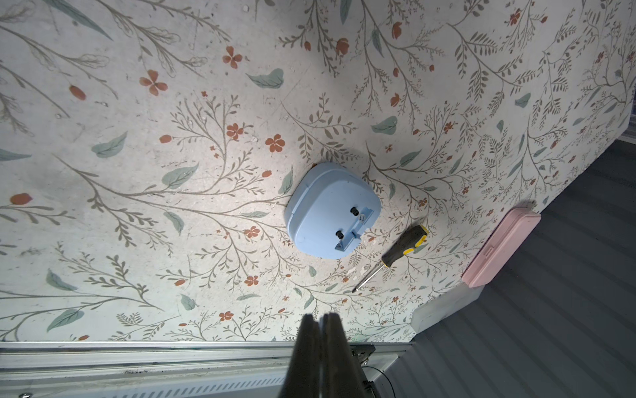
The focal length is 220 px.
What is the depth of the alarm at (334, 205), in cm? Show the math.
Physical size ≈ 9.0 cm
Edge pixels: (301, 251), (356, 175)
Size in the image = sqrt((356 - 301)^2 + (251 - 175)^2) = 94 px
Depth = focal length * physical size / size in the image = 220 * 9.0 / 94 = 21.1 cm
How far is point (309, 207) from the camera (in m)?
0.21
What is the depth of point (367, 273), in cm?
37.3
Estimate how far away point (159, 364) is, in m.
0.29
